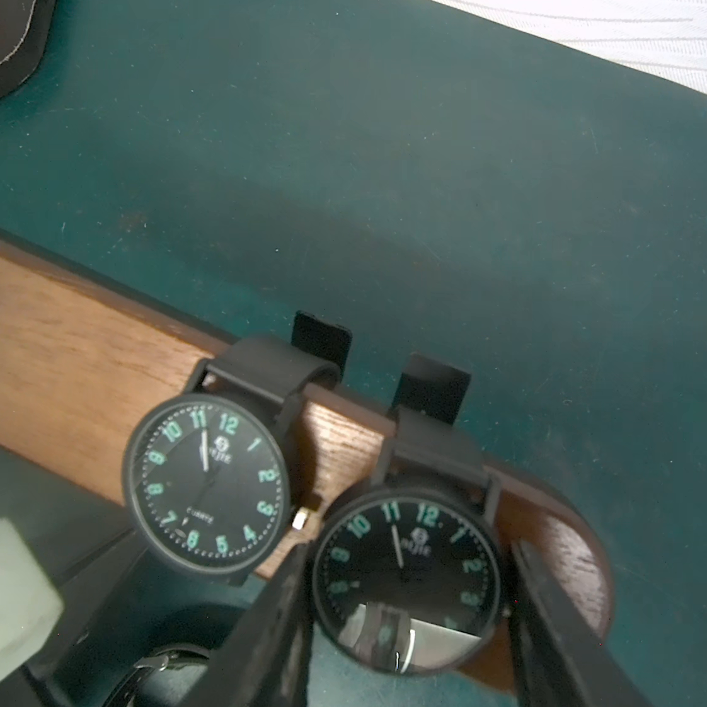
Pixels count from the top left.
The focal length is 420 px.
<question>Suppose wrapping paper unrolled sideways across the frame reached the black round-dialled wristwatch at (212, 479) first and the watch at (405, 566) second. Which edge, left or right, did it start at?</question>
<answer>left</answer>
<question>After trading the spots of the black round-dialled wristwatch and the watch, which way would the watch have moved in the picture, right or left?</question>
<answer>left</answer>
